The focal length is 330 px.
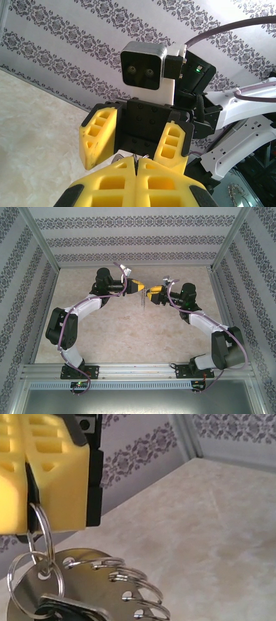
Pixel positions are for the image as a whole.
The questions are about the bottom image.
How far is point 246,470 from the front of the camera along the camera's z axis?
0.69m

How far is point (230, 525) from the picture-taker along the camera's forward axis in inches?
21.97

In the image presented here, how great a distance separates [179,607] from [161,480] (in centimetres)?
42.9

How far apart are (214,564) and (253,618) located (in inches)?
4.56

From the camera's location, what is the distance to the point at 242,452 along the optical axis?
74.9 centimetres

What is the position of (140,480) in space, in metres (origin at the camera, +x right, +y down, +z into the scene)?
(0.006, -0.095, 0.864)

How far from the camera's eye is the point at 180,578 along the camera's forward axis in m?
0.50

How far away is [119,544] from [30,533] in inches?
20.97

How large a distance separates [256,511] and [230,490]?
10.2 centimetres

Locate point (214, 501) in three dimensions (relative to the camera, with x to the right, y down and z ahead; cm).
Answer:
(14.3, -3.1, 64.3)

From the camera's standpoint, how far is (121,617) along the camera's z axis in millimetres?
136

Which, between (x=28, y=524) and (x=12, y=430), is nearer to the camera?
(x=28, y=524)

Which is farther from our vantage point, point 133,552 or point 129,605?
point 133,552

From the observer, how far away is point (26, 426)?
12.7 cm

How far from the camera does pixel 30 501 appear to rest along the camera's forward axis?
9.8 cm

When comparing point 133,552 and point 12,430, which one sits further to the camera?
point 133,552

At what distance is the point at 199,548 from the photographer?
0.54m

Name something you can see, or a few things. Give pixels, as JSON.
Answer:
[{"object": "keyring", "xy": [109, 596]}, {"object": "small split ring", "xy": [41, 530]}]
